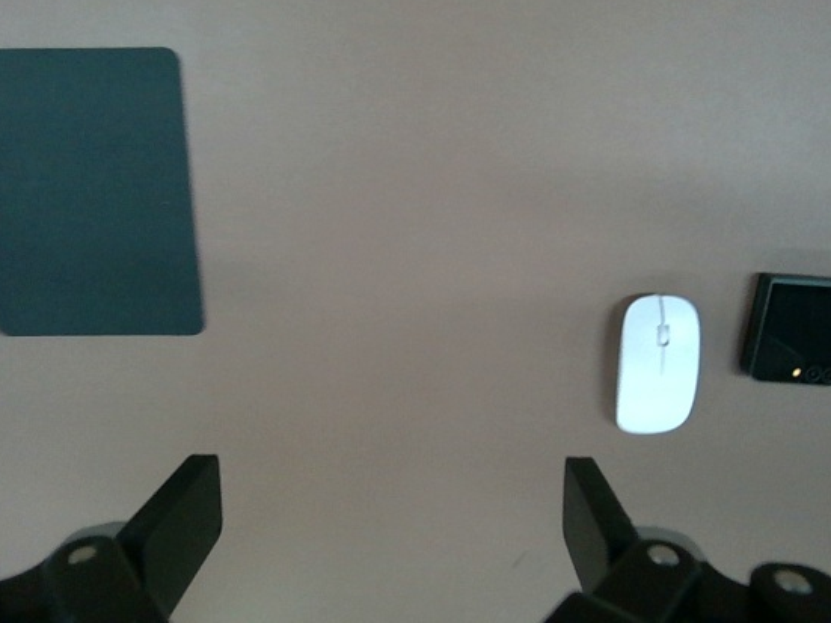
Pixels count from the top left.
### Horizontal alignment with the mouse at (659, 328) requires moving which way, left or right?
The mouse at (659, 328)? right.

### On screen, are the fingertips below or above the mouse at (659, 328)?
The fingertips appear below the mouse at (659, 328) in the photo.

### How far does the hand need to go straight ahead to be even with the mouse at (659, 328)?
Approximately 26.6 cm.

